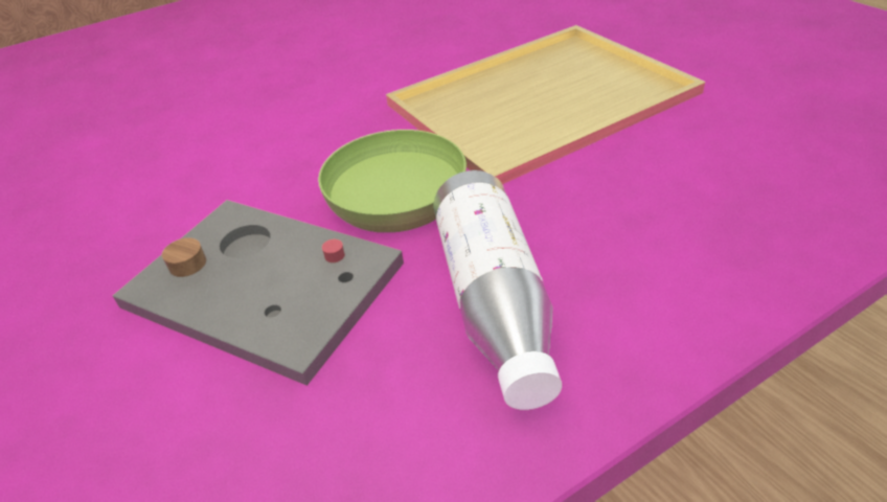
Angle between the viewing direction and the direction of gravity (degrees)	49
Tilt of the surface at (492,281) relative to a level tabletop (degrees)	17
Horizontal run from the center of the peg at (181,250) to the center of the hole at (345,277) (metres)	0.115
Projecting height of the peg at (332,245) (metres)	0.009
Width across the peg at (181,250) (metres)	0.026
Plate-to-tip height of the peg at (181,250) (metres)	0.013
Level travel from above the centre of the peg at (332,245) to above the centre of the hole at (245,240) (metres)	0.071
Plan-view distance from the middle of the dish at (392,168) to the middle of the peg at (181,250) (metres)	0.161
